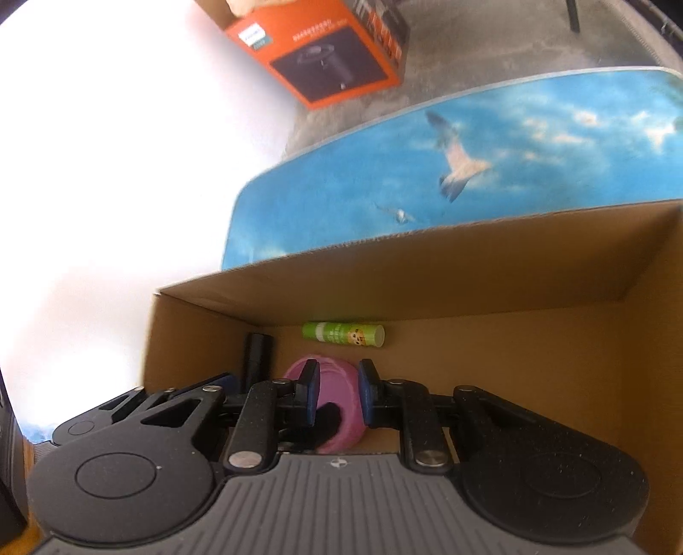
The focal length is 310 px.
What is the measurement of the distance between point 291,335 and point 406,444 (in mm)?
211

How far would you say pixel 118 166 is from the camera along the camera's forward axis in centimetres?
62.6

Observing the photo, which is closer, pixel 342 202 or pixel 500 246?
pixel 500 246

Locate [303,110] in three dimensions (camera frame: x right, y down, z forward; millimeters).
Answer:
(-148, -755, 1171)

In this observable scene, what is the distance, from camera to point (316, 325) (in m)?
0.240

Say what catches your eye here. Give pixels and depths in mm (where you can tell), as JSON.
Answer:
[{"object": "green tube", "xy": [343, 334], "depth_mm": 223}, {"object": "pink lid", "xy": [341, 397]}]

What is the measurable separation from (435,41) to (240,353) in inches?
50.43

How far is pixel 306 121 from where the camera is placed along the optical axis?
1.142 meters

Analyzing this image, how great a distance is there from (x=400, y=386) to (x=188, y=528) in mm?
73

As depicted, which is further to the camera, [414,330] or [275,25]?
[275,25]

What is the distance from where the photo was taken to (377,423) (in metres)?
0.090

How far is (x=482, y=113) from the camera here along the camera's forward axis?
0.226 m

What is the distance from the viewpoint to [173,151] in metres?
0.756

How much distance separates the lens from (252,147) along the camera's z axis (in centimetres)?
99.8

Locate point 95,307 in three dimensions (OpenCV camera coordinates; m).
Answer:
(-0.578, 0.037, 0.597)

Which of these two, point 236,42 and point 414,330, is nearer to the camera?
point 414,330

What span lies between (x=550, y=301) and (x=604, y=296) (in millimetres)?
36

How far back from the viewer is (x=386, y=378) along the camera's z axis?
8.28 inches
